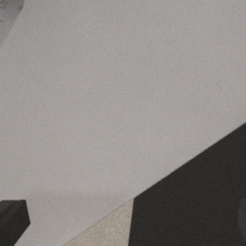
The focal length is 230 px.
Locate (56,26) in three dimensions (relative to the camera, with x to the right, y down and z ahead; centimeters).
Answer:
(-4.6, -6.8, 16.9)

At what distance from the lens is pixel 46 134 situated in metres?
0.194

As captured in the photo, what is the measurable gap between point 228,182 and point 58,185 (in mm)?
456

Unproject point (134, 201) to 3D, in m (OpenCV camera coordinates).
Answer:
(0.042, 0.274, 0.792)

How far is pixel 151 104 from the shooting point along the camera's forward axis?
176 mm

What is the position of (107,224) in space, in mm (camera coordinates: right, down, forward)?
(-75, 535, 1223)

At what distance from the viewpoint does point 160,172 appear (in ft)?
0.629

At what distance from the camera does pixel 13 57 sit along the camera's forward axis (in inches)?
7.05

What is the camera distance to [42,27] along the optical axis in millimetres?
170

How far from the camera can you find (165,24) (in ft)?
0.520

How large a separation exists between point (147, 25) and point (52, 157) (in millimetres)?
129

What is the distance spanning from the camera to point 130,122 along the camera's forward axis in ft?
0.598

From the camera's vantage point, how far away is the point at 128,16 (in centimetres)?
16.1

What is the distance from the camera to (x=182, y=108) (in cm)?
17.4
